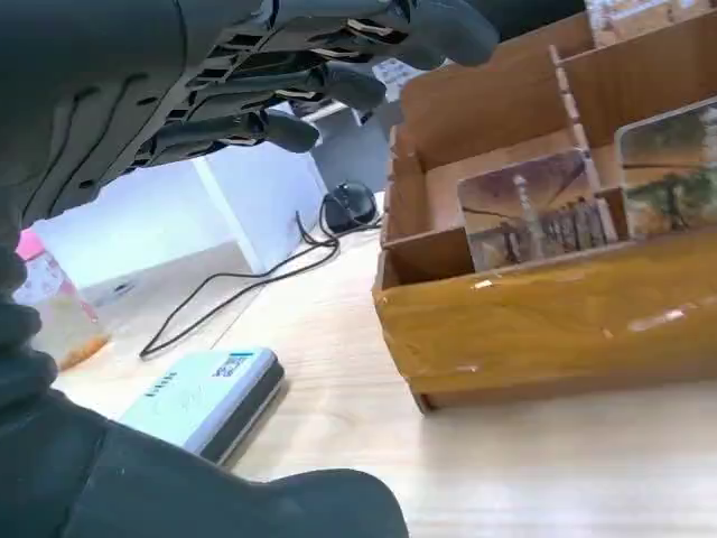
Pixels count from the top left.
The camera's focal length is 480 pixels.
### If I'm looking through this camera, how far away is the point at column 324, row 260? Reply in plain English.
The camera is separated from the point at column 324, row 260 by 46.6cm.

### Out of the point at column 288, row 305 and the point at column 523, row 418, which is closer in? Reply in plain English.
Comparing the point at column 288, row 305 with the point at column 523, row 418, the nearer to the camera is the point at column 523, row 418.

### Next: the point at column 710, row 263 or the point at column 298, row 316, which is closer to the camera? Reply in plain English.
Comparing the point at column 710, row 263 with the point at column 298, row 316, the nearer to the camera is the point at column 710, row 263.

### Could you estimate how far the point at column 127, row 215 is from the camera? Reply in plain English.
The depth at the point at column 127, row 215 is 74.0cm.

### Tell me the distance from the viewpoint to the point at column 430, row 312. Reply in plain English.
Seen from the camera, the point at column 430, row 312 lies at a depth of 20.0cm.

